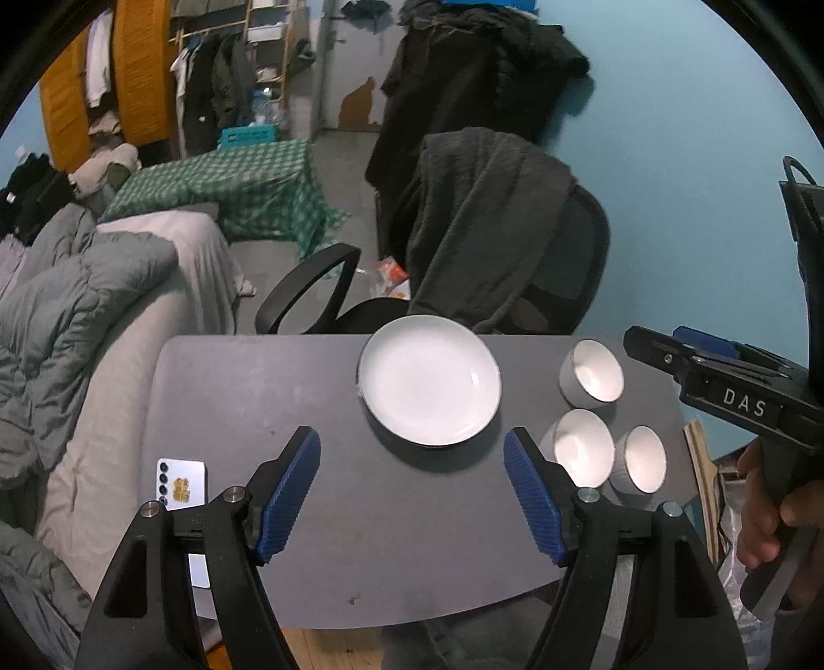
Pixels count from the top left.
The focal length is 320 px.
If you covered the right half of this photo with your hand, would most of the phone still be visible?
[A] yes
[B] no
A
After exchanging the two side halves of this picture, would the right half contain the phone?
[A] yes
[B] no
A
